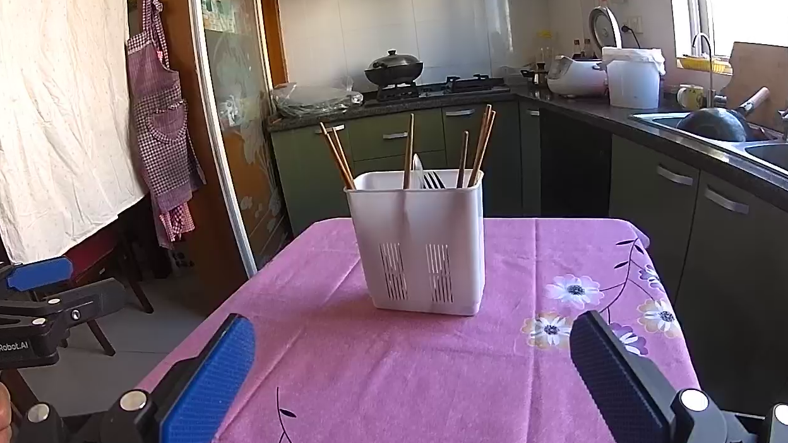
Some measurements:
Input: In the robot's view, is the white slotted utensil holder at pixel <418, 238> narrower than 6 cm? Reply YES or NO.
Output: NO
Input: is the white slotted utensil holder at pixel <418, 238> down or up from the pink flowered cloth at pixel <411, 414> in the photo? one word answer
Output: Up
